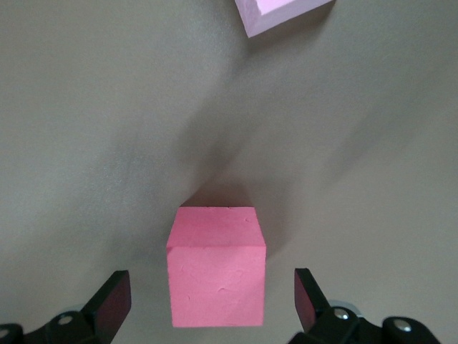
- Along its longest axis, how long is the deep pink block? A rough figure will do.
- My estimate is 8 centimetres.
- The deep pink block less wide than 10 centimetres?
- yep
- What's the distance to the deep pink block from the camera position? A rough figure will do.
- About 15 centimetres.
